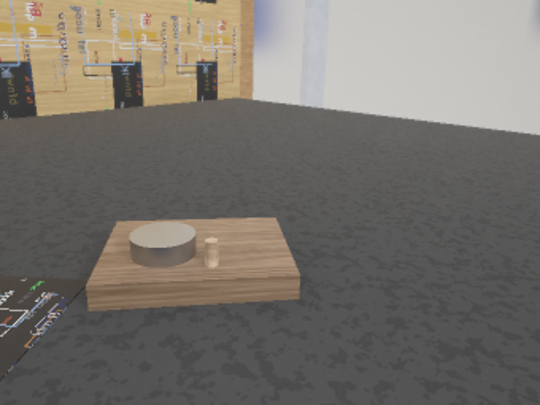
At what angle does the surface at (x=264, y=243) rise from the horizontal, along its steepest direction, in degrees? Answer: Approximately 0°
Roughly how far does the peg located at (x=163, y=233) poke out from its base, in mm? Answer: Approximately 11 mm
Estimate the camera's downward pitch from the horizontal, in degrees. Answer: Approximately 19°
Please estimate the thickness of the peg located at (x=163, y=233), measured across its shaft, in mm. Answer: Approximately 35 mm
